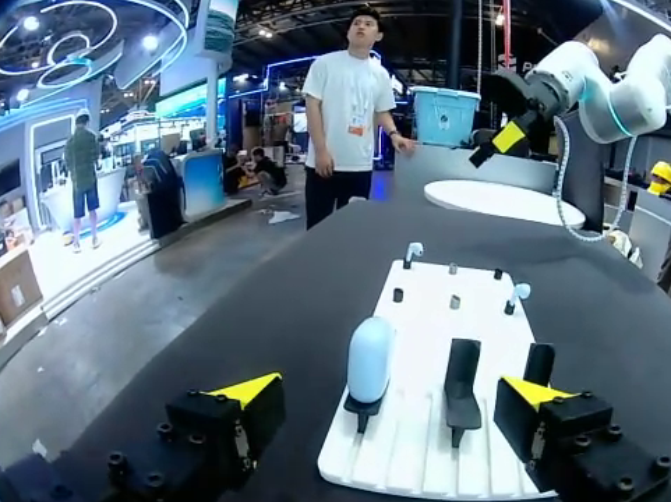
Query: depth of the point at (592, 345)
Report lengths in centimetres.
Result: Close to 19.6 centimetres.
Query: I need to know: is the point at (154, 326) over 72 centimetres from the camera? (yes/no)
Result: Yes
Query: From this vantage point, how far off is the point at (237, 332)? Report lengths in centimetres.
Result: The depth is 26.1 centimetres.
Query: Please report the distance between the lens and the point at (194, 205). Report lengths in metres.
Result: About 2.896 metres from the camera.
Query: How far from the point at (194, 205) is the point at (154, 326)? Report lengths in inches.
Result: 70.9 inches or so.
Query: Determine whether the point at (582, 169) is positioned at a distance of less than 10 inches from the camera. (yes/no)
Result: No
